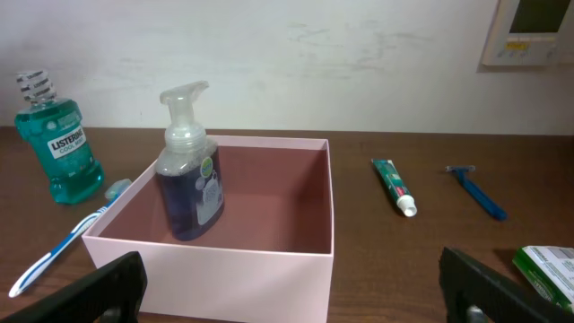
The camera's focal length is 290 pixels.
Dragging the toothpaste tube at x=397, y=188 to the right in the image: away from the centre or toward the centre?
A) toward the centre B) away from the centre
B) away from the centre
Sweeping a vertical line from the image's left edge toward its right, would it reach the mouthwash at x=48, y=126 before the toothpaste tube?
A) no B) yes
B) yes
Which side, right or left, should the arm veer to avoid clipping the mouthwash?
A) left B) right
B) right
